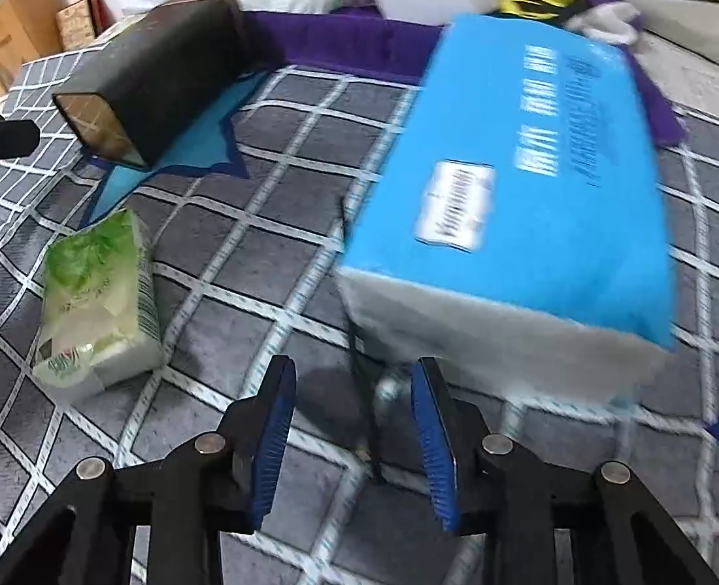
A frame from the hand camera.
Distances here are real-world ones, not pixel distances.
Operator: Next, the distance between pixel column 259, row 546 and pixel column 526, row 86. Tell me briefly.
Robot: Straight line: 178 millimetres.
Operator: Compare the depth of pixel column 633, row 131 and pixel column 257, row 426; which is closer to the camera? Tell me briefly.
Robot: pixel column 257, row 426
Operator: Give me the range from the camera to pixel column 526, row 86. Tell me briefly.
Robot: About 115 millimetres from the camera.
